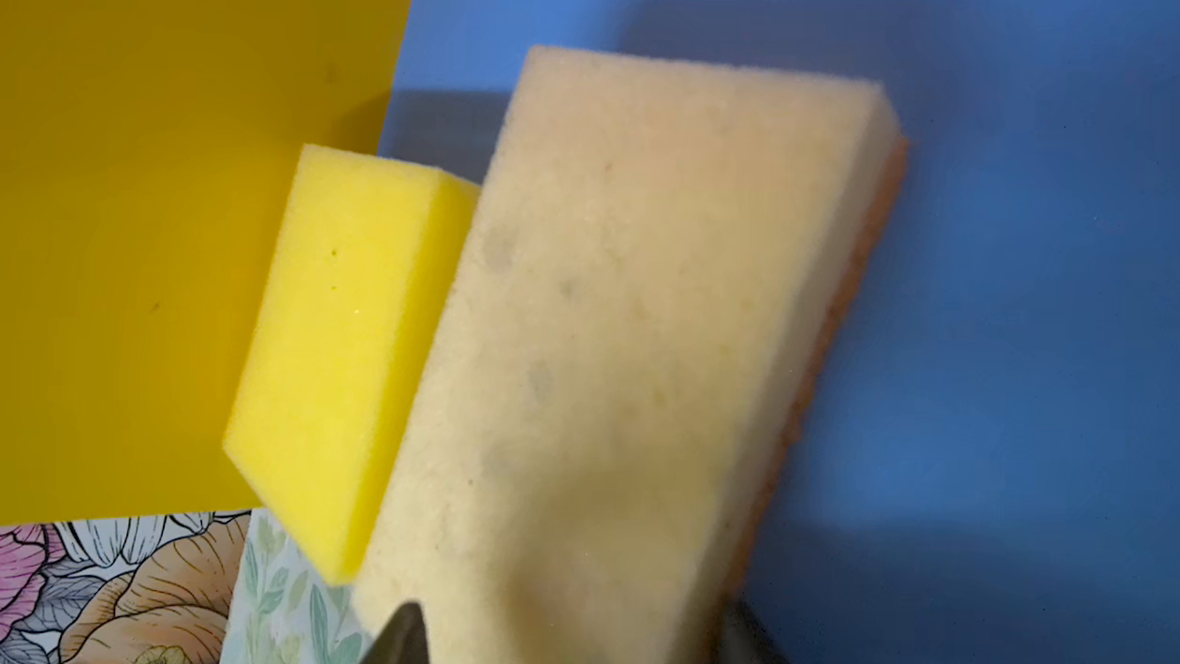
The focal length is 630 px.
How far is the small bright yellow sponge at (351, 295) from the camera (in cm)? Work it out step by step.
Actual span ≈ 8.4 cm
Opposite edges: (281, 522), (394, 161)
Span in the image = sqrt((394 - 281)^2 + (522 - 161)^2) = 378 px
Depth = focal length * actual span / span in the image = 630 * 8.4 / 378 = 14.0 cm
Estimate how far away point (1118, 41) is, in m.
0.077
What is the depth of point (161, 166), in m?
0.161
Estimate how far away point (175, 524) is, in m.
0.555
